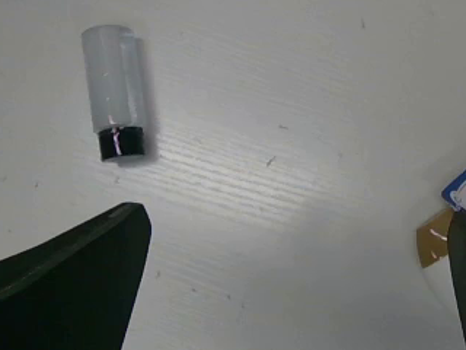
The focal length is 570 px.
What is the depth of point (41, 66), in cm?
41.1
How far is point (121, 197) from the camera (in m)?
0.402
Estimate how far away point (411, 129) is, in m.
0.413
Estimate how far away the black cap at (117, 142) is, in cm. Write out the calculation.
Real span: about 2.8 cm
Opposite edges: (99, 145), (143, 139)
Span in the image = sqrt((143 - 99)^2 + (145 - 139)^2) = 44 px
Depth = focal length * real span / span in the image = 570 * 2.8 / 44 = 36.3 cm
